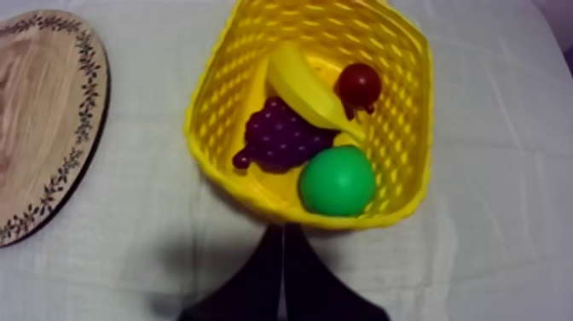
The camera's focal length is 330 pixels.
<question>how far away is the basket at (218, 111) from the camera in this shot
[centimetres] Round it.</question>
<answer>approx. 26 centimeters</answer>
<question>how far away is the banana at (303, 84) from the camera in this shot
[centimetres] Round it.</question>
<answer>approx. 26 centimeters</answer>
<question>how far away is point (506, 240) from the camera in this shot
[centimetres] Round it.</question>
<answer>approx. 35 centimeters</answer>
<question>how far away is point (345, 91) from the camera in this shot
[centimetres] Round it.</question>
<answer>approx. 32 centimeters</answer>
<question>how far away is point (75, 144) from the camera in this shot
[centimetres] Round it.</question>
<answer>approx. 27 centimeters</answer>
